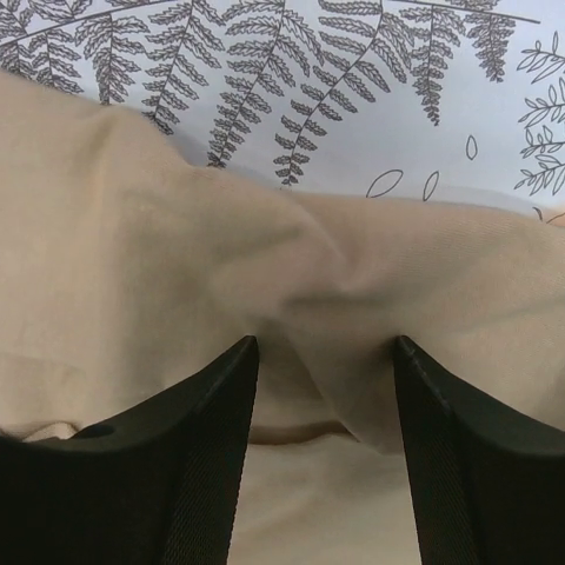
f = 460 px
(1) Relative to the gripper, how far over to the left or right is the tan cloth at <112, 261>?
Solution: Left by 2.6 inches
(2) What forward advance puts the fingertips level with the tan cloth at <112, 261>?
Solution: About 0.6 inches
